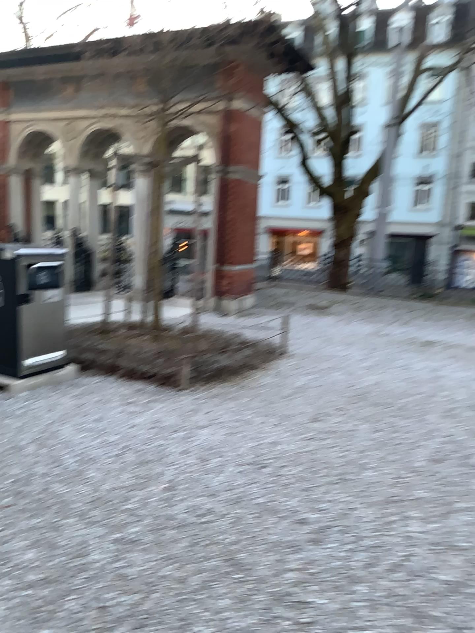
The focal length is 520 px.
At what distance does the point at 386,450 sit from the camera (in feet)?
13.1

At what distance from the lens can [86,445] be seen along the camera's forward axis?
380cm

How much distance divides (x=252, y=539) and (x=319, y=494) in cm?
68

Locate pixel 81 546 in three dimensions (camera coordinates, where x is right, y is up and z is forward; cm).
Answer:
(-76, -117, 258)

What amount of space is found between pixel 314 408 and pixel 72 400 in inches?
88.1

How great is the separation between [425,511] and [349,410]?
1.80 meters

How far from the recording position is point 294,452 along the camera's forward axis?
3.88 metres

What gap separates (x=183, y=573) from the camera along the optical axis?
7.94ft

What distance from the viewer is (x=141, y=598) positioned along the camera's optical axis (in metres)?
2.25

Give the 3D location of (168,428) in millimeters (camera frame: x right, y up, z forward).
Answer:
(-557, -964, 4273)

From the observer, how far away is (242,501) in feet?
10.2

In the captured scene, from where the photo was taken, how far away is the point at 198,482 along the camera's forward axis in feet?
10.9

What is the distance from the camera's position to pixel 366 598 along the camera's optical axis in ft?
7.54

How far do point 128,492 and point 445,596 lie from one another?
5.85ft

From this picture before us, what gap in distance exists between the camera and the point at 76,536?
2662 millimetres

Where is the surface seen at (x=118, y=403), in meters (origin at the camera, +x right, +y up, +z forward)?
(-1.08, -0.86, 4.83)
